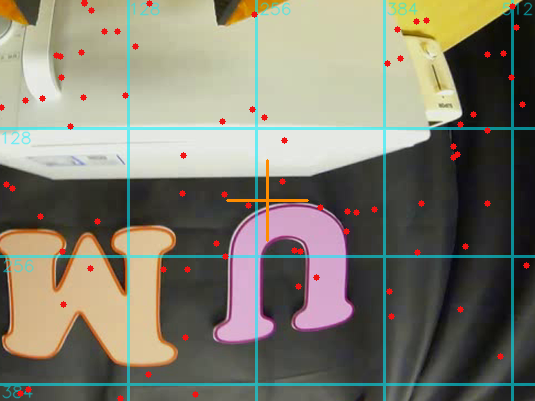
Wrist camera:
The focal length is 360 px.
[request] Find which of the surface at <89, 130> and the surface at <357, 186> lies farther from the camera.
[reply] The surface at <357, 186>.
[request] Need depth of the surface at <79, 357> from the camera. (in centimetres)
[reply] Around 53.2 cm.
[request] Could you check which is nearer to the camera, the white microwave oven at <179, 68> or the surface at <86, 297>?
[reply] The white microwave oven at <179, 68>.
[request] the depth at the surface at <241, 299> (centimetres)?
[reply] Around 63.8 cm.
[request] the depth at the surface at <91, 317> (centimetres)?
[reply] Around 53.0 cm.
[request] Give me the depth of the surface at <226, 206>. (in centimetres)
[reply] Around 63.4 cm.
